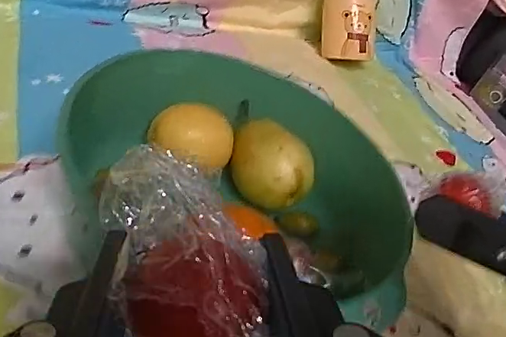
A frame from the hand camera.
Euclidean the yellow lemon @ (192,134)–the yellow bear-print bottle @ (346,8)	0.334 m
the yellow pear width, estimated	0.065 m
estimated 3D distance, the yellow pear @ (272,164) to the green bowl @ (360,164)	0.062 m
